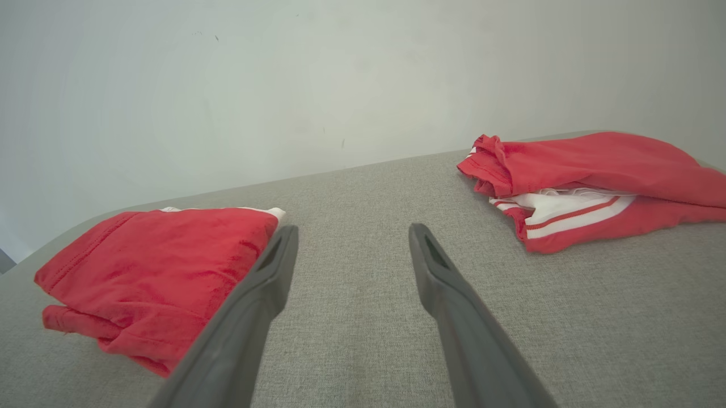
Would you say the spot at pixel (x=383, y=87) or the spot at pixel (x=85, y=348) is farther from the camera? The spot at pixel (x=383, y=87).
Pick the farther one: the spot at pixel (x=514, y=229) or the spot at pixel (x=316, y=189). The spot at pixel (x=316, y=189).
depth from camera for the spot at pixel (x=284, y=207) 36.3 centimetres.
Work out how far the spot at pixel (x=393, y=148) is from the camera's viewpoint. 60.2 centimetres.
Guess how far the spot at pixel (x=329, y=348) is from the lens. 19.0 centimetres.
